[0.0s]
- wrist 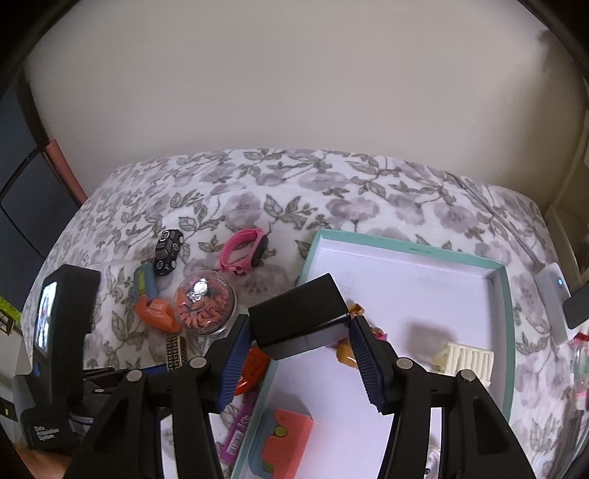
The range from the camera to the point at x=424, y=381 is 6 cm.
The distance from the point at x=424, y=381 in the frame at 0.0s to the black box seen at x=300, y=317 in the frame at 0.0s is 7 cm.
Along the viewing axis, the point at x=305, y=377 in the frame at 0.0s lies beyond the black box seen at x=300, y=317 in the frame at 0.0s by 7 cm.
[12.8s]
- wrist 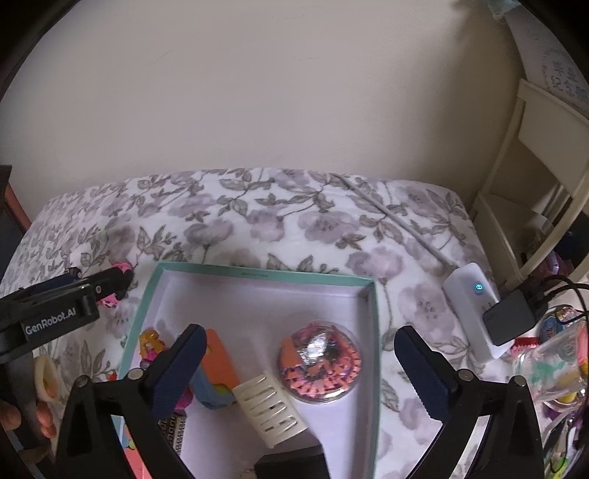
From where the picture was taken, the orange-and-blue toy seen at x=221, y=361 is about 17 cm away.
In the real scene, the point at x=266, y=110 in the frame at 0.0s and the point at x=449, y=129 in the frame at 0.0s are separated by 35 cm, point to point.
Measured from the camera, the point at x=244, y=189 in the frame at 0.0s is 34 cm away.
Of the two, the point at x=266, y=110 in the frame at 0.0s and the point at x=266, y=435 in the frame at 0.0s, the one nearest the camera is the point at x=266, y=435 in the frame at 0.0s.
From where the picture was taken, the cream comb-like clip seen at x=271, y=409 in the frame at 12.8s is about 13 cm away.
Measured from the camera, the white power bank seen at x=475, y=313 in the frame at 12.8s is 18 cm away.
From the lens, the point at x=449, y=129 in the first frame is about 29 cm away.
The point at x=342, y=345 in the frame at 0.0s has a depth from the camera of 17 cm.
